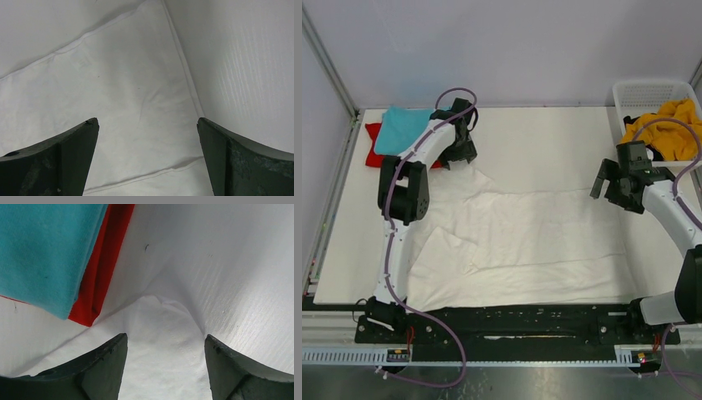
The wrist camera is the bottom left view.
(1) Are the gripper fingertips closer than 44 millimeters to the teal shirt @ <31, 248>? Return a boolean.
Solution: False
